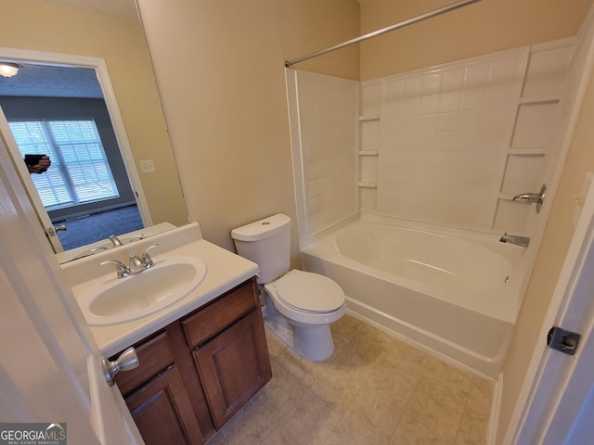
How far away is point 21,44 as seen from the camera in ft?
2.89

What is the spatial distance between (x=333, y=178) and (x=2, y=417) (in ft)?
7.30

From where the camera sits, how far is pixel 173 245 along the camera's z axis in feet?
4.41

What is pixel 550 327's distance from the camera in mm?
538

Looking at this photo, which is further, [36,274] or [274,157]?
[274,157]

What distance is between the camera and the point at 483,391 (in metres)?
1.35

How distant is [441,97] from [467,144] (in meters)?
0.41

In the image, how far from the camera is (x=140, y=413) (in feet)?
2.81

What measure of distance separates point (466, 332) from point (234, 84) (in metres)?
1.96

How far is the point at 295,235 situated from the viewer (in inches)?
80.7

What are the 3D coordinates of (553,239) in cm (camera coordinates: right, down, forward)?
(84, 6, 82)

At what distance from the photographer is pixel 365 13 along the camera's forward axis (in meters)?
2.13

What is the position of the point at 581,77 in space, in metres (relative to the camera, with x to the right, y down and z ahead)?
(1.10, -0.56, 0.97)

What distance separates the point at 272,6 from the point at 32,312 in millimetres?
1908

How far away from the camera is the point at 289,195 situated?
1.92 m

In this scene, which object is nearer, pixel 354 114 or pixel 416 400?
pixel 416 400

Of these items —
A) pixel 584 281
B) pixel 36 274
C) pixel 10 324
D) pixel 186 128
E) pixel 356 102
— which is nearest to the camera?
pixel 10 324

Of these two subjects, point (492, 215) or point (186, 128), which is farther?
point (492, 215)

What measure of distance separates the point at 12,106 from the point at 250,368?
4.63 ft

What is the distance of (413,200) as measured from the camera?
2.31 m

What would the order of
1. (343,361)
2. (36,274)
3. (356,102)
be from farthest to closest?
(356,102) → (343,361) → (36,274)

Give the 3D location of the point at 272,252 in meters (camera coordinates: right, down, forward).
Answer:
(-0.16, 0.20, 1.63)

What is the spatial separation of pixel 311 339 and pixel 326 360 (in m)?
0.17
